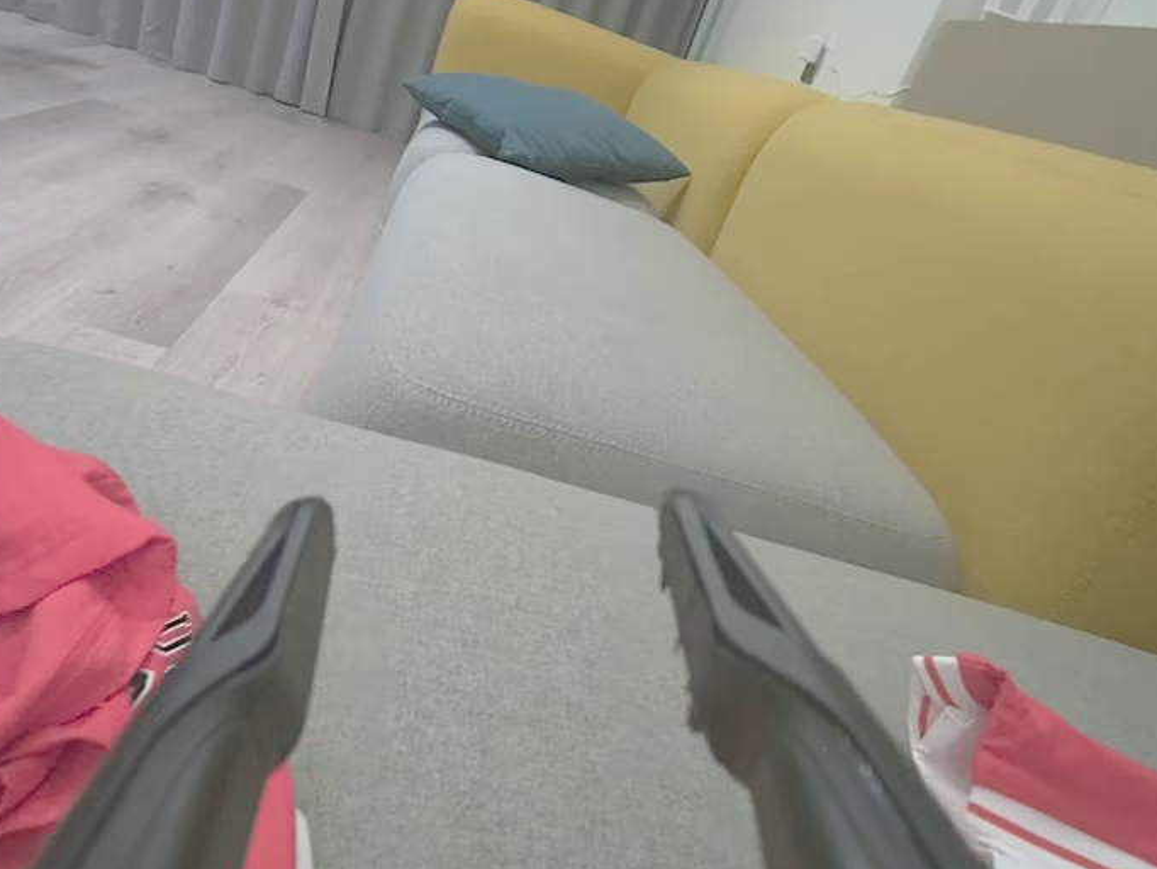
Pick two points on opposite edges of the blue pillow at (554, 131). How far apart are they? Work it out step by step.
Real size ≈ 64.9 cm
Edge pixels: (406, 82), (688, 176)
Size in the image = sqrt((688 - 406)^2 + (176 - 82)^2) = 297 px
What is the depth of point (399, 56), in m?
3.43
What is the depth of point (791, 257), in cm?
129.9
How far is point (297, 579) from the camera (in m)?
0.09
